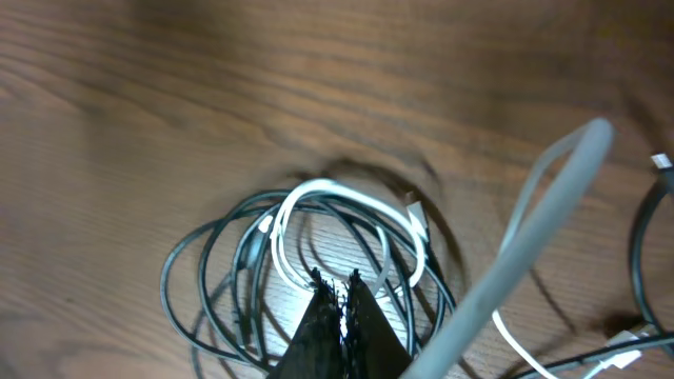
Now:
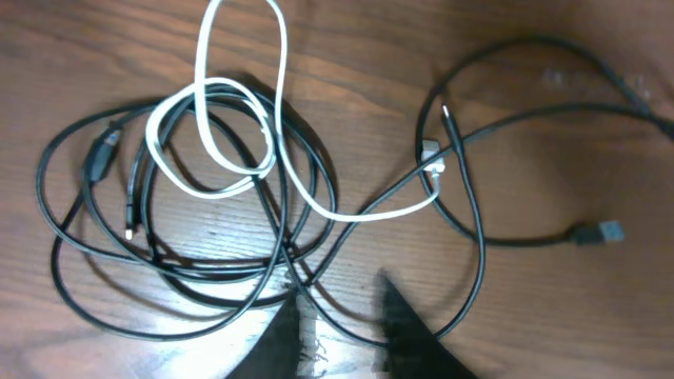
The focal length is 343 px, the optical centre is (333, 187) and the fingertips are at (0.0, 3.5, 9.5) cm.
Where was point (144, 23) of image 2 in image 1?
[294, 92]
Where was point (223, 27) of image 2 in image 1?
[375, 94]
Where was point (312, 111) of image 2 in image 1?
[477, 194]
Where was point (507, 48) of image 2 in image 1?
out of view
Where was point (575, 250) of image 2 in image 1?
out of view
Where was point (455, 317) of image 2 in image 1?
out of view
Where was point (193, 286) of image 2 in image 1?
out of view
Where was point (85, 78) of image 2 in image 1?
[235, 149]
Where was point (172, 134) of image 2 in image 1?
[314, 212]
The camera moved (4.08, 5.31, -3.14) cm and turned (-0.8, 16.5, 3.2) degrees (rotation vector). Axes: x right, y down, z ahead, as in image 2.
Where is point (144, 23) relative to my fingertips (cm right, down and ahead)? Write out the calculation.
Match in image 1: (294, 92)
Lens distortion: small
Without the rotation = (294, 92) rotated by (0.8, -16.5, -3.2) degrees = (181, 84)
Disparity in y = 84 - 23 = 61 px
Pixels from centre = 84 - 187 = -103 px
Depth = (focal length * move down - pixels from centre * move ahead) / disparity = (343 * 5.31 - (-103) * (-3.14)) / 61 = (1821.33 - 323.42) / 61 = 1497.91 / 61 = 24.6 cm
Right of the camera: about -13.7 cm
Down from the camera: about -11.9 cm
Offset = (right, down, depth) - fingertips = (-13.7, -11.9, 24.6) - (0.0, 3.5, 9.5) = (-13.7, -15.4, 15.1) cm
Between the fingers? no
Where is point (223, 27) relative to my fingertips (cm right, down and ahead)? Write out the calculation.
Match in image 1: (375, 94)
Lens distortion: small
Without the rotation = (375, 94) rotated by (0.8, -16.5, -3.2) degrees = (270, 89)
Disparity in y = 89 - 27 = 62 px
Pixels from centre = 89 - 187 = -98 px
Depth = (focal length * move down - pixels from centre * move ahead) / disparity = (343 * 5.31 - (-98) * (-3.14)) / 62 = (1821.33 - 307.72) / 62 = 1513.61 / 62 = 24.4 cm
Right of the camera = (x - centre x) * depth / focal length = (223 - 333) * 24.4 / 343 = -7.8 cm
Down from the camera = (y - centre y) * depth / focal length = (27 - 187) * 24.4 / 343 = -11.4 cm
Offset = (right, down, depth) - fingertips = (-7.8, -11.4, 24.4) - (0.0, 3.5, 9.5) = (-7.8, -14.9, 14.9) cm
Between the fingers? no
